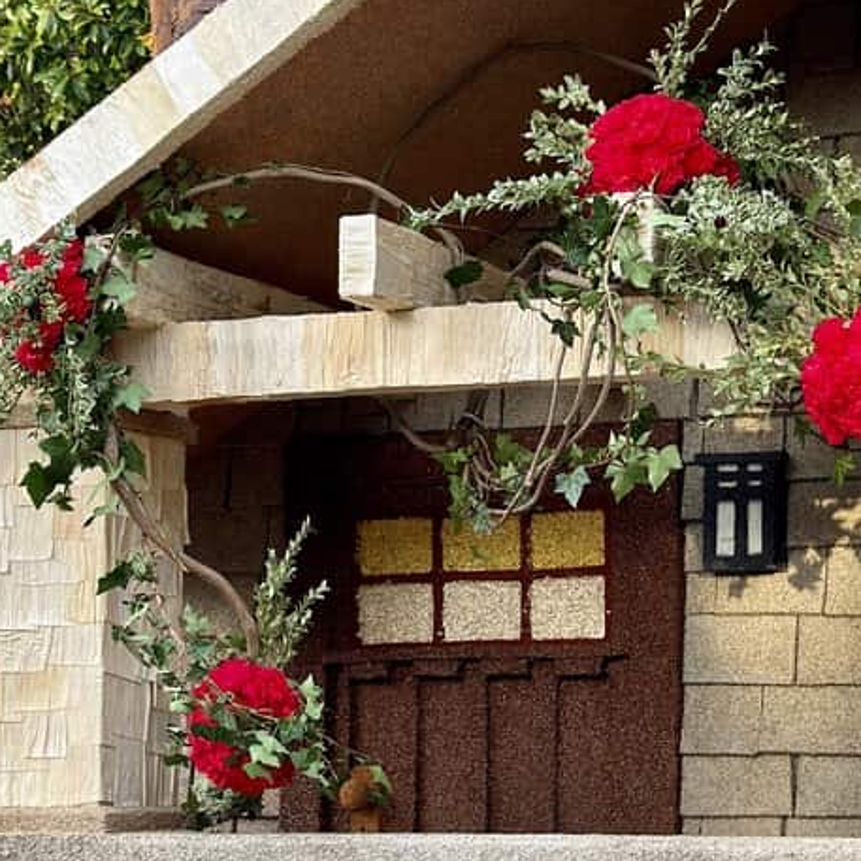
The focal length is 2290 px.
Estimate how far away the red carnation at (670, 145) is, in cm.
476.6
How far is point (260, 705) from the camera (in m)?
5.168
